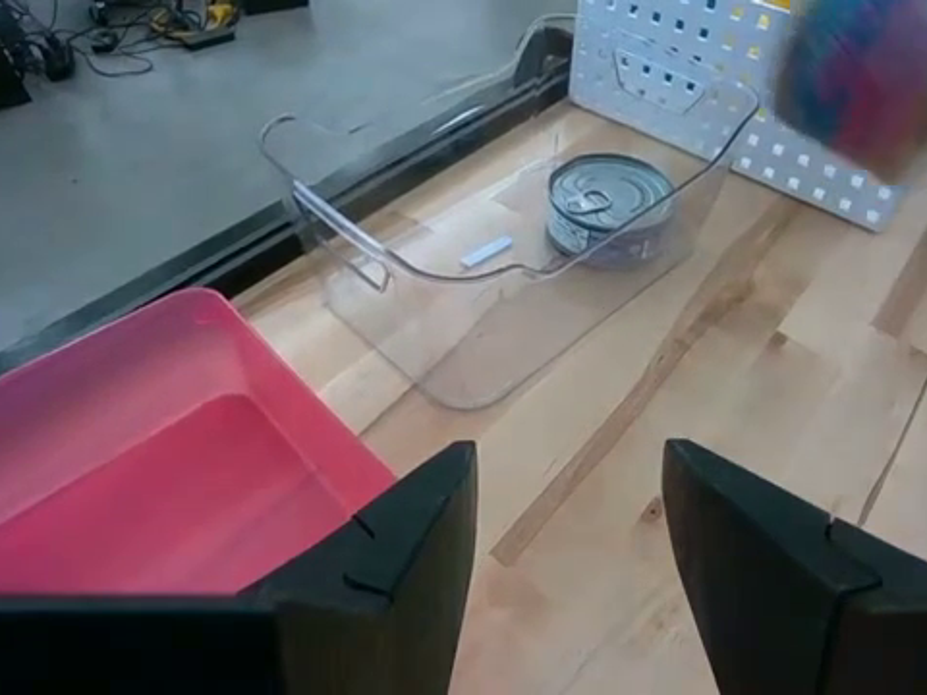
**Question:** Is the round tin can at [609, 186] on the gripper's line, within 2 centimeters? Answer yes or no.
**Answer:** No

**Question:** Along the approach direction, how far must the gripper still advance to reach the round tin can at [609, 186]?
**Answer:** About 33.3 centimeters.

